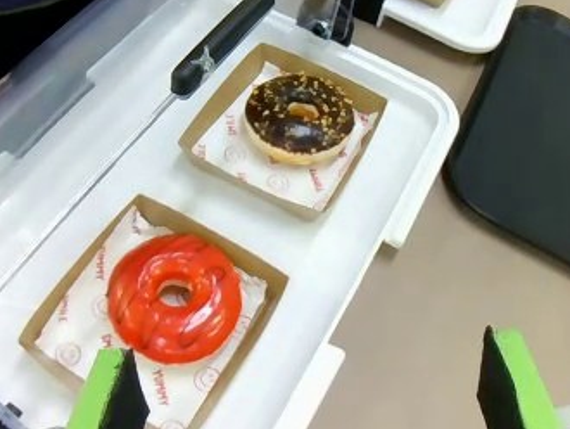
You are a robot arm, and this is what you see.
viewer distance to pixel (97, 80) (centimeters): 53.0
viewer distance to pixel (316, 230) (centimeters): 49.2
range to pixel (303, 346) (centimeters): 43.5
